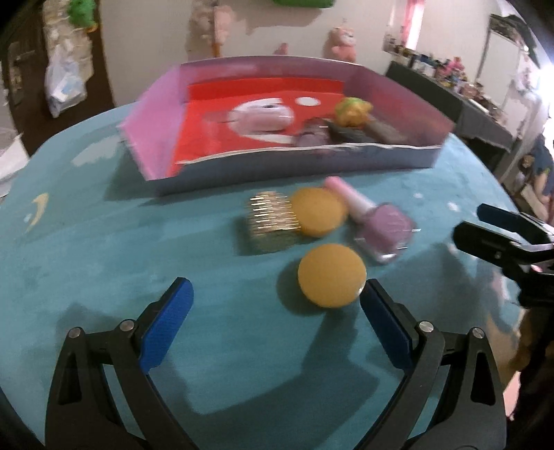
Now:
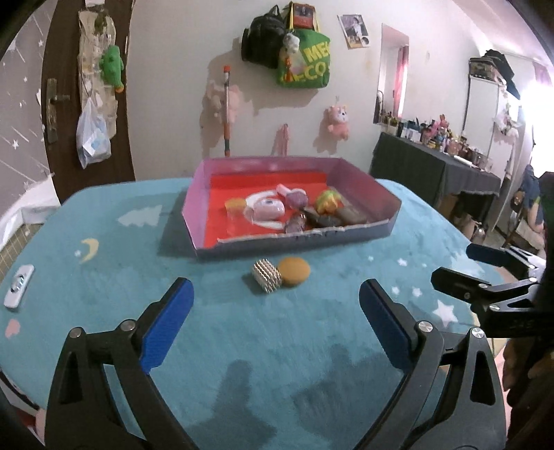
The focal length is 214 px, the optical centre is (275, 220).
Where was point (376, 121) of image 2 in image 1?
[385, 49]
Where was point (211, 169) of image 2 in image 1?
[188, 76]
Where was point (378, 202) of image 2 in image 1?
[420, 121]
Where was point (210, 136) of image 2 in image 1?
[197, 59]
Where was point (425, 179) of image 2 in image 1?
hidden
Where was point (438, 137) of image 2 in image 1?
[453, 77]
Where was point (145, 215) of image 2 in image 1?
[103, 147]
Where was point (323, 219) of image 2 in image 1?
[349, 132]
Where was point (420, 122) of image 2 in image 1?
[434, 58]
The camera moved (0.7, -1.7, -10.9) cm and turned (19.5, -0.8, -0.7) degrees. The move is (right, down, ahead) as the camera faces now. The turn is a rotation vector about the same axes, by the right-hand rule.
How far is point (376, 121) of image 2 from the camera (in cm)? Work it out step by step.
Same point in image 1: (385, 49)
Lens distortion: too large to triangulate
Depth by eye ~ 138.7 cm
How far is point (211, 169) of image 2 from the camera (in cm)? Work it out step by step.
Same point in image 1: (188, 76)
Lens distortion: too large to triangulate
Depth by eye ~ 41.6 cm
